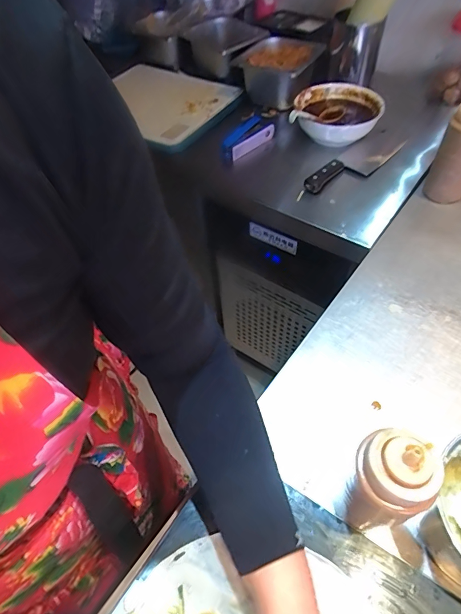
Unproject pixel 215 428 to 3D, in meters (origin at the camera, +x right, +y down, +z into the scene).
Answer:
(-0.012, 0.097, 0.322)

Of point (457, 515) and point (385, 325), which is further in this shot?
point (385, 325)

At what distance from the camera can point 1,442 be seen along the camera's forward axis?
19.6 cm

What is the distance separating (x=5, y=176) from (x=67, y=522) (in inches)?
12.17

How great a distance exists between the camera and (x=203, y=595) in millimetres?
371

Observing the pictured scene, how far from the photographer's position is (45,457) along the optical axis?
22.4 cm

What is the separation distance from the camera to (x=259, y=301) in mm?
1010

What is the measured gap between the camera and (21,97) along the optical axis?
16.5 cm

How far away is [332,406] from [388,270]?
0.240 m

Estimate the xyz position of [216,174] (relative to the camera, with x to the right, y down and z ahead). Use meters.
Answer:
(-0.029, -0.273, 0.830)

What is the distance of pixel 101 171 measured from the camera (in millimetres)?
201

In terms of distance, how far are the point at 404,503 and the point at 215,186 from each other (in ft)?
2.246

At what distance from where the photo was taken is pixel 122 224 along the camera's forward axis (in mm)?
226

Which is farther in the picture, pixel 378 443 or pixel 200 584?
pixel 200 584

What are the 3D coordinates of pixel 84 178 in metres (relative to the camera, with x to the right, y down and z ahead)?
(-0.071, -0.062, 0.195)

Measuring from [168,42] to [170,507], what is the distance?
41.40 inches

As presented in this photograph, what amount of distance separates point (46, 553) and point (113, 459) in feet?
0.296

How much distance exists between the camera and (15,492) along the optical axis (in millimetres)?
223

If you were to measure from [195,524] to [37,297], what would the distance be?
0.312m

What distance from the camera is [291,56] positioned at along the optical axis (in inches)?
37.70

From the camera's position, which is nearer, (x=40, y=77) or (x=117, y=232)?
(x=40, y=77)

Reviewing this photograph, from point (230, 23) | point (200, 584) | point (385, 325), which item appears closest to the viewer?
point (200, 584)

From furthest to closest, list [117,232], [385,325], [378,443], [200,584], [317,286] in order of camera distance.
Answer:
[317,286] > [385,325] > [200,584] > [378,443] > [117,232]
